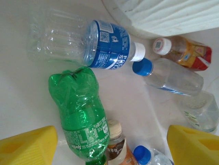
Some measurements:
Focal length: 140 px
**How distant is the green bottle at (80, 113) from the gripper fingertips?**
0.074 meters.

